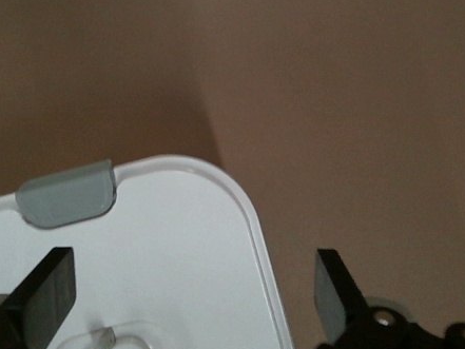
Scanning this photo from bottom to top, which of the grey clip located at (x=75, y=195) or the lid do you reach last?

the grey clip

From the middle of the image, which direction, right or left, should a sideways sweep go so that it meets the grey clip on its way to the border?

left

Hauling the grey clip over to the lid, which side of the grey clip is the trailing side, left or right?

left

When handing tools across in bottom-to-top image order, which of the grey clip or the lid passes over first?

the lid

